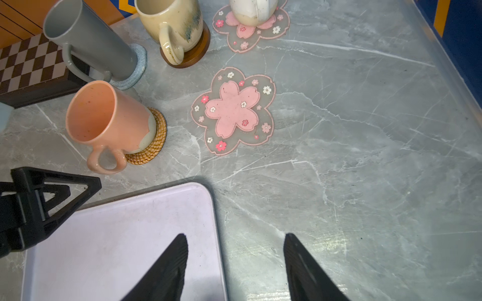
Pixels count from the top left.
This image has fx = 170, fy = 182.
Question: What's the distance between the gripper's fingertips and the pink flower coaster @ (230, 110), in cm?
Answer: The pink flower coaster @ (230, 110) is located 23.1 cm from the end effector's fingertips.

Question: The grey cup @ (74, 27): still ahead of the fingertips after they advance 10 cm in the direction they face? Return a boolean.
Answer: true

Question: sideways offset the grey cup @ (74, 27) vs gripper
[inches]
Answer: Compared with the fingertips, the grey cup @ (74, 27) sits off to the side by 9.9 in to the left.

